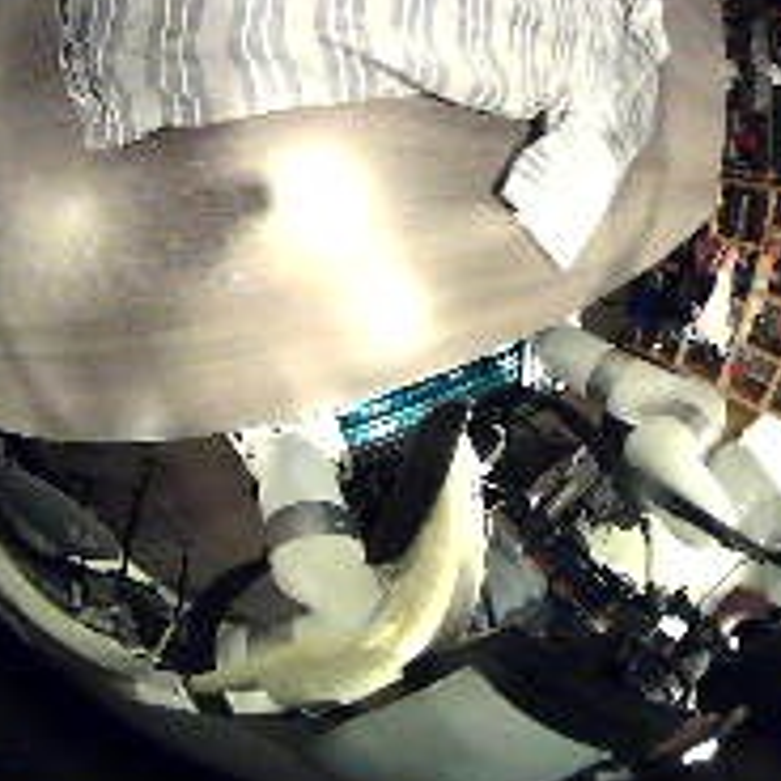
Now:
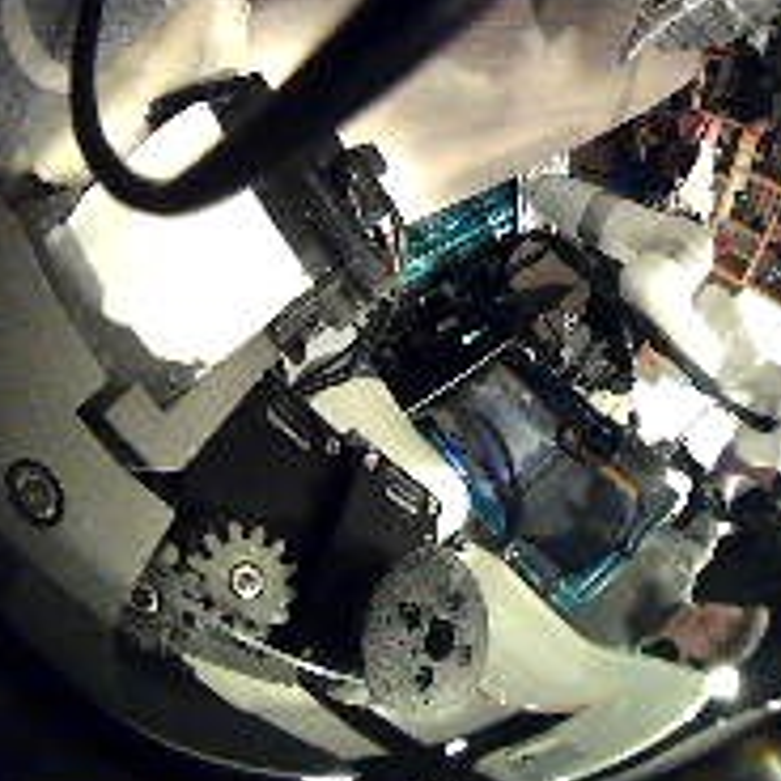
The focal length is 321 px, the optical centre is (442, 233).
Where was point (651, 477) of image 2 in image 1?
[644, 625]
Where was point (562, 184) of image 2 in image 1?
[571, 338]
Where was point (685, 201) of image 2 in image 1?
[702, 333]
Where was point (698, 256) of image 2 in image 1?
[713, 421]
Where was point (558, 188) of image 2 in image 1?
[566, 342]
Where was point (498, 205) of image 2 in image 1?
[502, 358]
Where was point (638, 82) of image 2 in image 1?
[655, 232]
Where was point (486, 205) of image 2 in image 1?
[490, 357]
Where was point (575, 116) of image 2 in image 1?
[588, 275]
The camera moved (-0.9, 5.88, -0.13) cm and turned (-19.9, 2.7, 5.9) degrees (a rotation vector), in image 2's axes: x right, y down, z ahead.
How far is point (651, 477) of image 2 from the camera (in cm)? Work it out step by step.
Match in image 1: (644, 625)
Lens distortion: too large to triangulate
Estimated depth ≈ 50.4 cm
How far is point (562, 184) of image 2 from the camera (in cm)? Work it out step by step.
Match in image 1: (571, 338)
Lens distortion: too large to triangulate
Estimated depth ≈ 52.5 cm
